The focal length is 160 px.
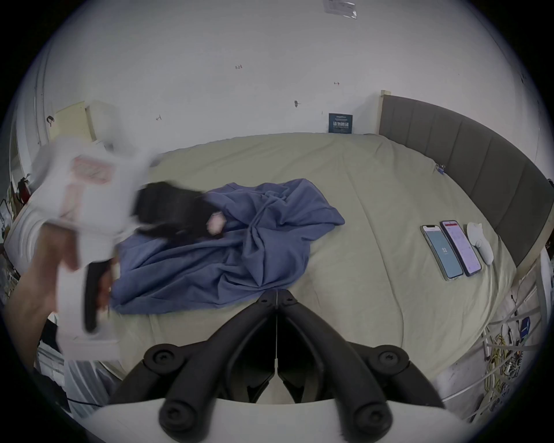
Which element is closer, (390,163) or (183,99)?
(390,163)

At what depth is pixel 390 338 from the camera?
0.150 metres

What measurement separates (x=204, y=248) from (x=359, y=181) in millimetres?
428

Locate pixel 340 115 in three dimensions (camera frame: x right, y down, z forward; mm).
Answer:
(438, -731, 918)

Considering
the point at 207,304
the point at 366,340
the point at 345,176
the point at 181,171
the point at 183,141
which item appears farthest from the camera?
the point at 183,141

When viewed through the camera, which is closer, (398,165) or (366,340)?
(366,340)

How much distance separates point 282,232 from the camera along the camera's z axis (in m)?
0.272

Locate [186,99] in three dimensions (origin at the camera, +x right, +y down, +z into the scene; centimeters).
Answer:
(-61.1, -82.4, 78.9)

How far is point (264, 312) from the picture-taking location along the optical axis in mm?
81

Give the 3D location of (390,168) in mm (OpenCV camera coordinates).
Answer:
(403, -190, 475)

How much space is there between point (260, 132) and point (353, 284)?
42.44 inches

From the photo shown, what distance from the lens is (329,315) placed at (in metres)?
0.193

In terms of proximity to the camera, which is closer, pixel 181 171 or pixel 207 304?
pixel 207 304

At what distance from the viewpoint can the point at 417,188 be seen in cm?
38.6

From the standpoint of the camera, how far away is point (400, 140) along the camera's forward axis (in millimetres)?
673

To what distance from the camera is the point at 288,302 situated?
0.293ft

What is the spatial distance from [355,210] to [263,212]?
208mm

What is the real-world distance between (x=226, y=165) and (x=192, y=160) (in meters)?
0.239

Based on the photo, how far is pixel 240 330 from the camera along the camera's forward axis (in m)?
0.063

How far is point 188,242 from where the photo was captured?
0.272 meters

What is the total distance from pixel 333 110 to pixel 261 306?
1.204 metres

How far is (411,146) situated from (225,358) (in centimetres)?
100.9

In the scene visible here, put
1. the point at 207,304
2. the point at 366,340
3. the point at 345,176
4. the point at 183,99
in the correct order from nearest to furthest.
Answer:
1. the point at 366,340
2. the point at 207,304
3. the point at 345,176
4. the point at 183,99
